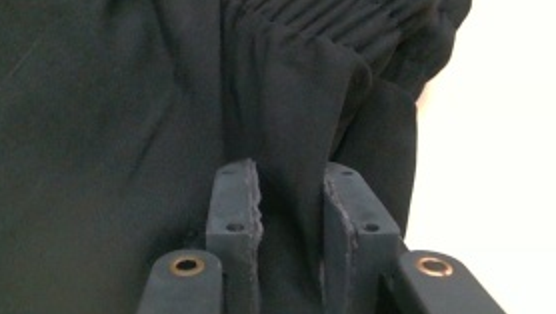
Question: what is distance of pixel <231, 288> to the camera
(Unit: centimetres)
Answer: 7.4

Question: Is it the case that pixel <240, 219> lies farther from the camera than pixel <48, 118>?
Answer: No

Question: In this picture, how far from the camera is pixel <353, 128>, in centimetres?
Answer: 12.2

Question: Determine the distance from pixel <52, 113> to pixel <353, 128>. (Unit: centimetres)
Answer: 8.3

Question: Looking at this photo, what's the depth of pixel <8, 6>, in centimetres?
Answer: 13.4

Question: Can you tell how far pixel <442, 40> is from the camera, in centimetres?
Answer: 12.8

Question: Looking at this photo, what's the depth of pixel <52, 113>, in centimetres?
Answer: 11.7

